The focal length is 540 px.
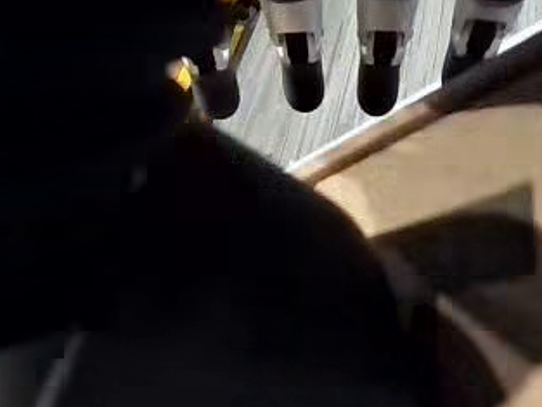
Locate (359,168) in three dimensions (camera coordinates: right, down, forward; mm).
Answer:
(20, -8, 118)

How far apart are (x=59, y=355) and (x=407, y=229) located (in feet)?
0.213

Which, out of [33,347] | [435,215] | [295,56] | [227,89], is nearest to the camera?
[33,347]

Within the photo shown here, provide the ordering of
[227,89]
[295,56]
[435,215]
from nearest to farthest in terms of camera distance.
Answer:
[435,215], [295,56], [227,89]

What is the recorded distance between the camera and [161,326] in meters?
0.065

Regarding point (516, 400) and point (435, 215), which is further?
point (435, 215)

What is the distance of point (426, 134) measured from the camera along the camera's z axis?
0.107 metres

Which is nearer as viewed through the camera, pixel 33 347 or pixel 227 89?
pixel 33 347

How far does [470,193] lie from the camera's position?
0.311 ft

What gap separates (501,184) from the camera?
91mm

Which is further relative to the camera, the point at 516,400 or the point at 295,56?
the point at 295,56

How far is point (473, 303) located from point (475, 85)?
4.2 centimetres

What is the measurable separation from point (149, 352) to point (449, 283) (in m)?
0.051

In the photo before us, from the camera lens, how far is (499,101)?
0.097 m

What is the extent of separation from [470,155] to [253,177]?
0.043m

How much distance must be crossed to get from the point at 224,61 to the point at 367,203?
0.075 metres

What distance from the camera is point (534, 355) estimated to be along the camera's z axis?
0.074 metres

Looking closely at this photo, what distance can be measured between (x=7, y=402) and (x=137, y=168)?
25 mm

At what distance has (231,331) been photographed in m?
0.071

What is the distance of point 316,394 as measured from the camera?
0.254 feet

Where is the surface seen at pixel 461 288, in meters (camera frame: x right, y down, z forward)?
(0.031, 0.014, 0.089)

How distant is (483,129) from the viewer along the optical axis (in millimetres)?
98

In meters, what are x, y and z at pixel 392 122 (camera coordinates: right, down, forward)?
(0.027, -0.018, 0.116)
